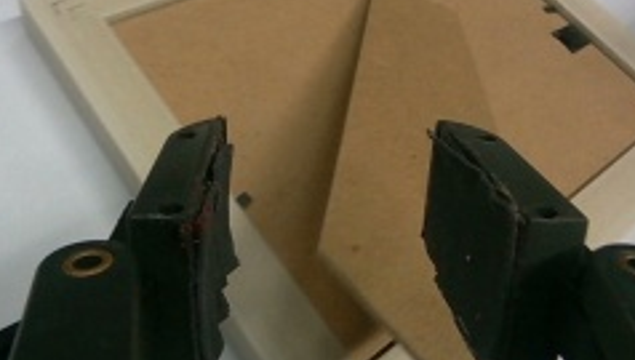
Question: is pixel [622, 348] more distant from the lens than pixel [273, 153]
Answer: no

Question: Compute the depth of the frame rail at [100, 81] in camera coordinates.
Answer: I'd estimate 19.8 centimeters.

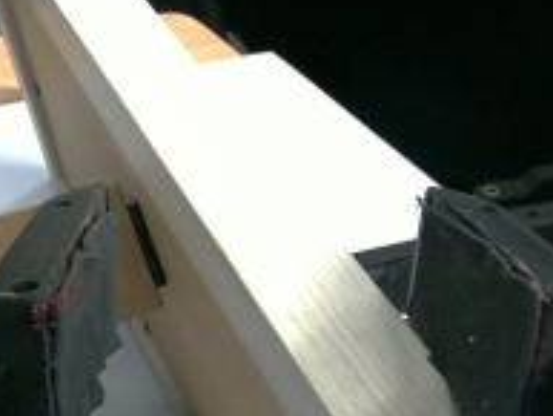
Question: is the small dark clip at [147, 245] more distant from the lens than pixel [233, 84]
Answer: no

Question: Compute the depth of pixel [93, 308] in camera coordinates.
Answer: I'd estimate 8.9 centimeters.

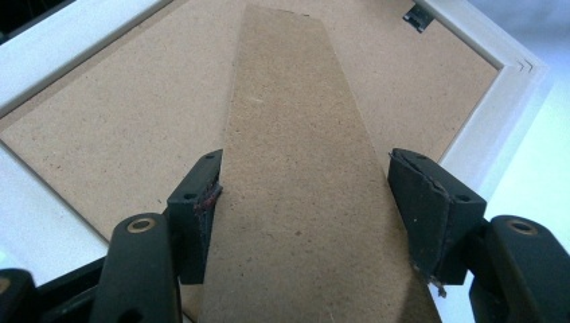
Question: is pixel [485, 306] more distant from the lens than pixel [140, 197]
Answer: no

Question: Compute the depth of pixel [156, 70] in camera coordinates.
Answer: I'd estimate 16.9 centimeters.

